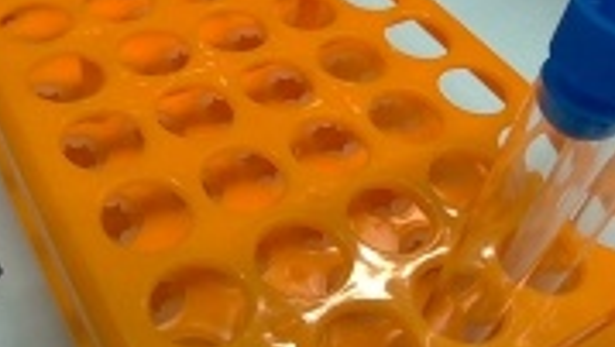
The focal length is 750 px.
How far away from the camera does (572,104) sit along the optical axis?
104mm

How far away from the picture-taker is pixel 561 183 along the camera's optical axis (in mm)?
118

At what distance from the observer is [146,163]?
0.160m

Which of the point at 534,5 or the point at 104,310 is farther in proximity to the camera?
the point at 534,5

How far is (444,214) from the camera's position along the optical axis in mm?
163

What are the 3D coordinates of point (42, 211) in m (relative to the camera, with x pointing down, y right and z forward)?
(0.008, -0.054, 0.151)

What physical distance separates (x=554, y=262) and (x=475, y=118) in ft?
0.147

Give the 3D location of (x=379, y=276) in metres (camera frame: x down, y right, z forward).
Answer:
(0.020, 0.014, 0.151)

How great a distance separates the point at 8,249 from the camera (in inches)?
7.72

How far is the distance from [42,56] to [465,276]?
0.359 ft

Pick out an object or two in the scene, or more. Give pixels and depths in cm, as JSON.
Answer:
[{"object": "tubes", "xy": [613, 46], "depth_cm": 9.3}]

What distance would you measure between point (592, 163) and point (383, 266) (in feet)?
0.170

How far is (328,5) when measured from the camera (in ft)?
0.681

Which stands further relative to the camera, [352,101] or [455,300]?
[352,101]

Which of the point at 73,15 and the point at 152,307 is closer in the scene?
the point at 152,307

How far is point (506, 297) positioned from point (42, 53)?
11.8cm

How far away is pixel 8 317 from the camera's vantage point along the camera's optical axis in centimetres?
18.4

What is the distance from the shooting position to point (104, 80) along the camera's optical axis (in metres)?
0.175
